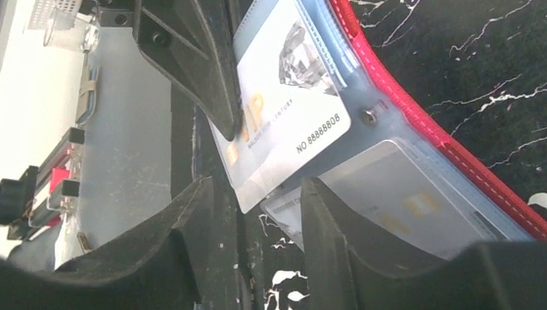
> For this image, determine the depth of the surface at (267, 94).
16.3 cm.
> Compute the depth of the surface at (138, 137) in camera coordinates.
About 59.6 cm from the camera.
> Give me the direct distance from the surface at (512, 16) to the surface at (138, 137).
Close to 49.6 cm.
> Camera distance of the surface at (138, 150)?
It's about 58.7 cm away.
> If I'm looking through this camera, how far away is the surface at (226, 254)?
The surface at (226, 254) sits about 38.1 cm away.
> Which lies at a shorter distance from the camera: the surface at (5, 15) or the surface at (512, 16)?
the surface at (512, 16)
> From where this photo was taken, how far away is the surface at (190, 165)?
The camera is 45.4 cm from the surface at (190, 165).
> Please give distance of the surface at (5, 15) from the surface at (226, 254).
approx 254.2 cm
